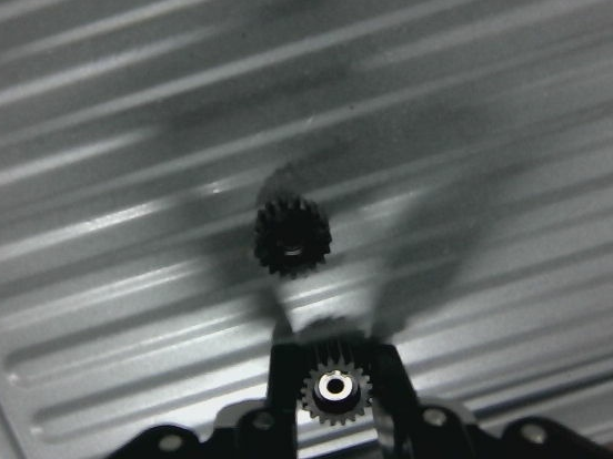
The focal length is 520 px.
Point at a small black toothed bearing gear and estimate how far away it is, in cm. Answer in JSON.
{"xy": [294, 237], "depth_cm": 13.9}
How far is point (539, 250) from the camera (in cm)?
15.2
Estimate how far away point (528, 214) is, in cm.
15.0
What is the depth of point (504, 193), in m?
0.15
